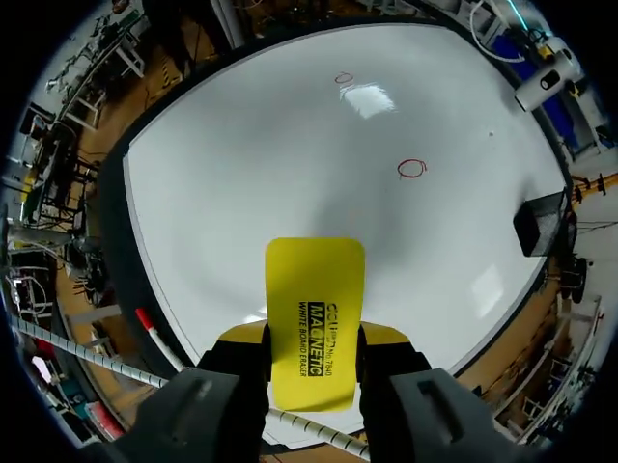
Question: How much further from the lens than the eraser located at (316, 284) is point (228, 321)?
Answer: Roughly 109 millimetres

Question: What is the depth value of point (299, 84)?
Answer: Roughly 222 millimetres

Question: How far is point (391, 160) from where the picture was taken?
Answer: Roughly 209 millimetres

Question: How far off is point (368, 69) from whoever took this picture?
Answer: Roughly 221 millimetres

Question: Distance of point (245, 247) from the lens?
Answer: Roughly 207 millimetres

Question: How far is the eraser located at (316, 284) from point (228, 321)?
Answer: Roughly 164 millimetres

